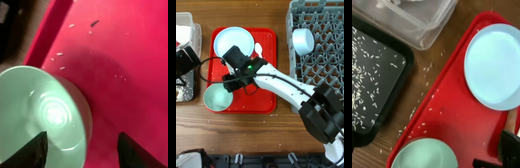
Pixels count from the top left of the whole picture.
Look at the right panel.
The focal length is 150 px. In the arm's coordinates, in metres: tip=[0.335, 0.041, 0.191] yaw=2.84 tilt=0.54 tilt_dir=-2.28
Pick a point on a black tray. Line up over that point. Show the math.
Black tray: pixel (392, 100)
Where the gripper would land: (401, 104)
Offset right in the picture ≈ -0.018 m
Offset up in the picture ≈ 0.010 m
Picture right, in the arm's axes = (cos(yaw), sin(yaw)) = (cos(2.84), sin(2.84)) = (-0.955, 0.297)
Picture up, in the arm's axes = (-sin(yaw), cos(yaw)) = (-0.297, -0.955)
Move = offset right × picture right + offset up × picture up = -0.018 × (-0.955, 0.297) + 0.010 × (-0.297, -0.955) = (0.014, -0.015) m
New position = tip + move = (0.335, 0.041) + (0.014, -0.015) = (0.349, 0.026) m
Length of the move = √(0.014² + (-0.015)²) = 0.021 m
Already lined up (within 0.02 m)? 0.021 ≥ 0.02, so no
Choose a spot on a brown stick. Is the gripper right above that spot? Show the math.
Brown stick: pixel (510, 122)
Where the gripper would land: (401, 104)
Offset right in the picture ≈ 0.237 m
Offset up in the picture ≈ -0.041 m
Picture right, in the arm's axes = (cos(yaw), sin(yaw)) = (cos(2.84), sin(2.84)) = (-0.955, 0.297)
Picture up, in the arm's axes = (-sin(yaw), cos(yaw)) = (-0.297, -0.955)
Move = offset right × picture right + offset up × picture up = 0.237 × (-0.955, 0.297) + (-0.041) × (-0.297, -0.955) = (-0.214, 0.110) m
New position = tip + move = (0.335, 0.041) + (-0.214, 0.110) = (0.121, 0.151) m
Length of the move = √((-0.214)² + 0.110²) = 0.241 m
Lined up (within 0.02 m)? 0.241 ≥ 0.02, so no
